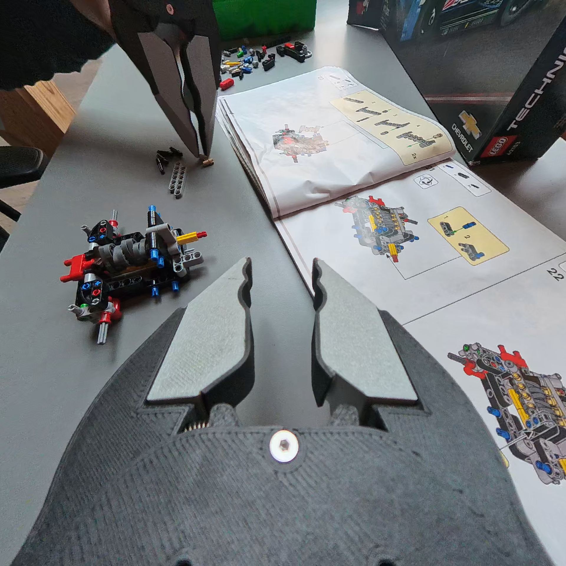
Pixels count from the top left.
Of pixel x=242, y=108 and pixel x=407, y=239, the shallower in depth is pixel x=407, y=239.
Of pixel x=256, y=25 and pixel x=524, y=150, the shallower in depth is pixel x=524, y=150.
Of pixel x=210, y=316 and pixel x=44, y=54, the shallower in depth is pixel x=210, y=316.
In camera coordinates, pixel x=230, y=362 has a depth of 0.072 metres.
